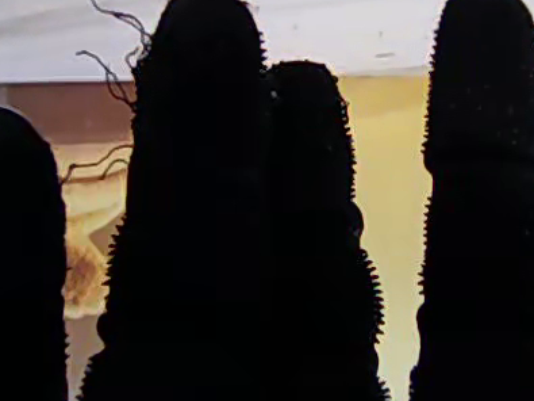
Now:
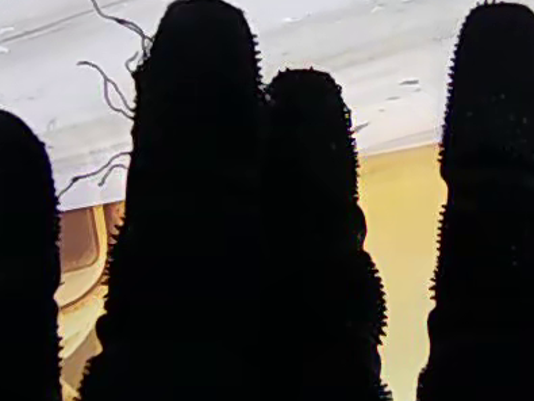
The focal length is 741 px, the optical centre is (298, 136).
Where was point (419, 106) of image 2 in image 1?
hidden
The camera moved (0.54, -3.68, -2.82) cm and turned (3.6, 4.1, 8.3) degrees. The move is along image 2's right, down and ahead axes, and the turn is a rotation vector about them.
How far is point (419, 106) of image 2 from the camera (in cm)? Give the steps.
Same point in image 1: hidden, so can't triangulate
Estimated depth ~ 42.0 cm
